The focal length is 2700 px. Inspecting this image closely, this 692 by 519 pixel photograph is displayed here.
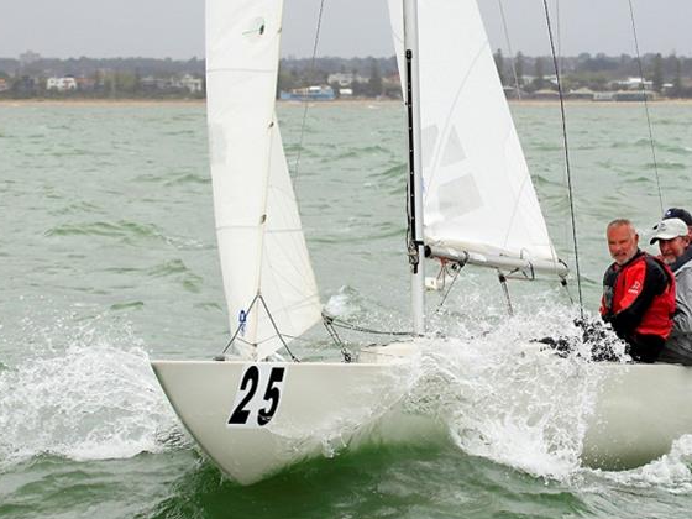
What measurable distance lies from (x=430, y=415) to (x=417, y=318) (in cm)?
64

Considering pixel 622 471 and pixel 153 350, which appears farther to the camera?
pixel 153 350

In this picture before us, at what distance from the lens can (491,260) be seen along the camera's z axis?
1479 cm

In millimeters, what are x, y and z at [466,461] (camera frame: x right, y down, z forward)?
(615, 1032, 13779)

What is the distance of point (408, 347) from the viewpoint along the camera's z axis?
45.0 ft

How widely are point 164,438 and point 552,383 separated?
3032 mm

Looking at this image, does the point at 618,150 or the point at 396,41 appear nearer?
the point at 396,41

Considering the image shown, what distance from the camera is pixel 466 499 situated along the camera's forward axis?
1315 centimetres

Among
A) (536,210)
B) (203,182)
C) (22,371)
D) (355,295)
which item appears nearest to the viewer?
(536,210)

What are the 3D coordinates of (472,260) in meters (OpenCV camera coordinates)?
(0.68, 0.00, 14.58)

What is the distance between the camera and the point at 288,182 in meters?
13.8

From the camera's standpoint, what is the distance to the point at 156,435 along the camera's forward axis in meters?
15.9

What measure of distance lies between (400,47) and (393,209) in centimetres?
2732

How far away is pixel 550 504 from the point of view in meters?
13.0

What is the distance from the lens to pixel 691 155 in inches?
2720

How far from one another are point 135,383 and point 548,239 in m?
2.81

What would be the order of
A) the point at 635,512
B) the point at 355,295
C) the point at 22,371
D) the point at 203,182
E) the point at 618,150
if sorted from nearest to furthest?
the point at 635,512
the point at 22,371
the point at 355,295
the point at 203,182
the point at 618,150

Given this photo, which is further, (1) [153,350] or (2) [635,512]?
(1) [153,350]

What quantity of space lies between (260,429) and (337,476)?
102cm

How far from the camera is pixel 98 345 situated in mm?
20289

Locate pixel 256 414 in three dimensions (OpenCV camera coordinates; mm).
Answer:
(-404, 699, 12168)

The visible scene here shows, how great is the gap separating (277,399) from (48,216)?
27404 mm

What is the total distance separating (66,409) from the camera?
16.9 m
